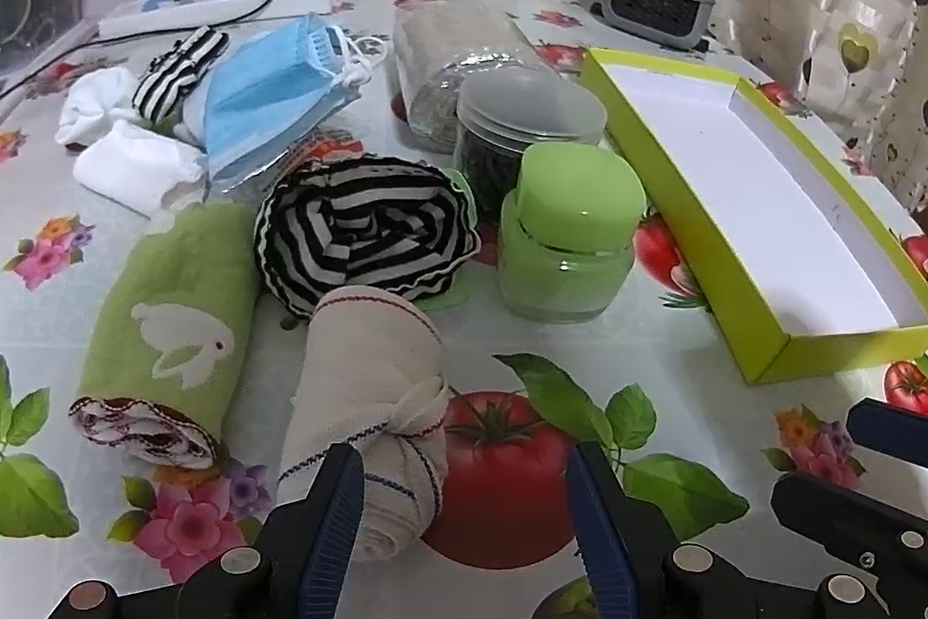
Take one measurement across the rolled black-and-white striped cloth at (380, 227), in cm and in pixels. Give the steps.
Actual size ≈ 9.0 cm
Opposite edges: (253, 250), (476, 210)
Apparent size = √((476 - 253)² + (250 - 210)²) = 227 px
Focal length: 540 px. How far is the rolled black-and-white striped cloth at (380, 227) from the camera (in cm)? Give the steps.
Distance from the camera = focal length × actual size / apparent size = 540 × 9.0 / 227 = 21.4 cm
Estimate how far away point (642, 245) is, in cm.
26.3
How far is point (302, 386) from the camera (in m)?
0.152
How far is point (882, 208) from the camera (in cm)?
33.5
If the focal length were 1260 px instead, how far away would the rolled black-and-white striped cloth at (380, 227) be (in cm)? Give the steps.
Distance from the camera = focal length × actual size / apparent size = 1260 × 9.0 / 227 = 50.0 cm
